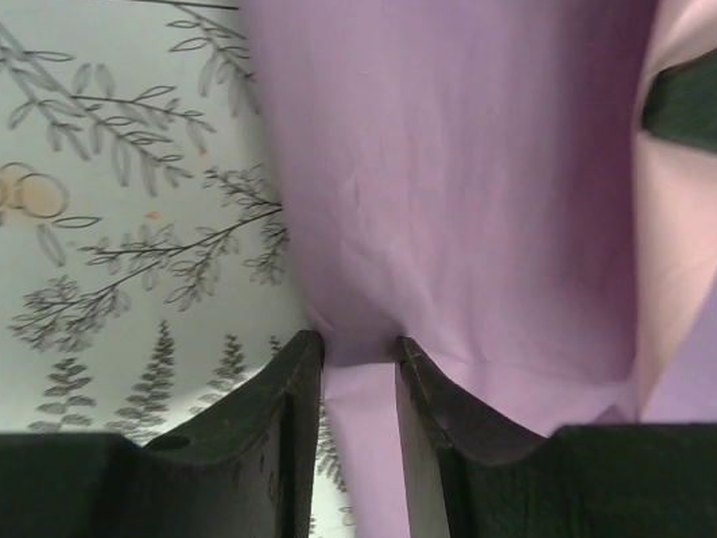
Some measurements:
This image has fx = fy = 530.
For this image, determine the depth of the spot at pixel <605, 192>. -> The camera is 7.5 in from the spot at pixel <605, 192>.
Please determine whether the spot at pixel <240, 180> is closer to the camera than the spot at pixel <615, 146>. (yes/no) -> Yes.
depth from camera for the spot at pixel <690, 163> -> It's roughly 4.6 in from the lens.
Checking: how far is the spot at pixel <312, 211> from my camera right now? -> I'd estimate 5.5 in.
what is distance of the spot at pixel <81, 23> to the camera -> Roughly 4.1 in from the viewpoint.
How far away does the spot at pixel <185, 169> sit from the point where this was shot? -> Approximately 4.8 in.
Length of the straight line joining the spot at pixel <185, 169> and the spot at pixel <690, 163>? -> roughly 4.5 in
